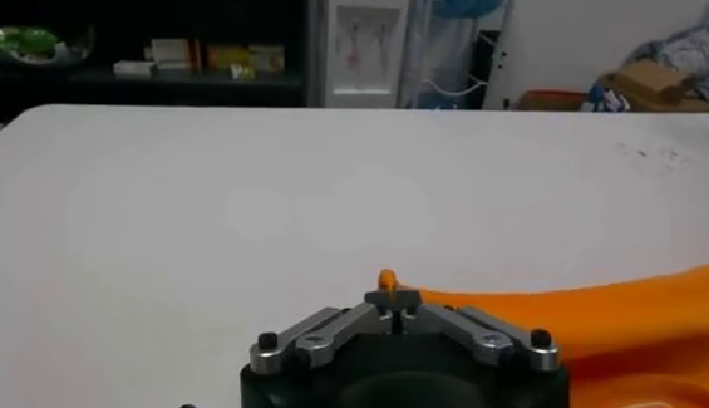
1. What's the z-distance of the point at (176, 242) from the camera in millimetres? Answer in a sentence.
The camera is 371 mm from the point at (176, 242).
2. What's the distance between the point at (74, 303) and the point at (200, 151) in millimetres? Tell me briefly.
232 mm
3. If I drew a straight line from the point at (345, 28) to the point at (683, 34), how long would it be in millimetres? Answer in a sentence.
I'd say 1879 mm.
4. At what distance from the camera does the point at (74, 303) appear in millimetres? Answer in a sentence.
I'd estimate 311 mm.
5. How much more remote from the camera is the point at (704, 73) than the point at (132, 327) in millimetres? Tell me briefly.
Looks like 1722 mm.
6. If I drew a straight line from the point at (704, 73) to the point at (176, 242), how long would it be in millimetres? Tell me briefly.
approx 2656 mm
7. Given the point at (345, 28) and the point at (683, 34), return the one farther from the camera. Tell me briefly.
The point at (683, 34).
